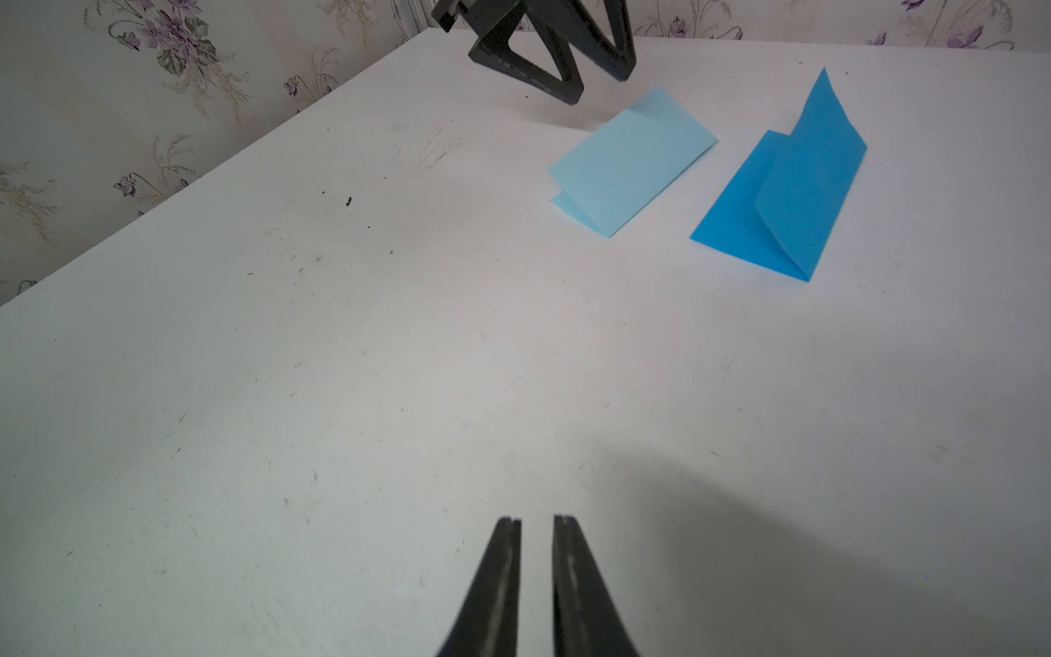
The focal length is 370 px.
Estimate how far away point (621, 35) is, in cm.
22.5
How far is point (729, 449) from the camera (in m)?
0.158
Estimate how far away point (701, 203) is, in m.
0.244
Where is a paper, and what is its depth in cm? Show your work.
Position in the image: (636, 154)
Opposite edges: (598, 129), (656, 195)
Size in pixels = √((656 - 598)² + (195 - 129)²) = 88 px
Actual size ≈ 5.7 cm
Distance from the camera = focal length × actual size / size in pixels = 370 × 5.7 / 88 = 24.0 cm
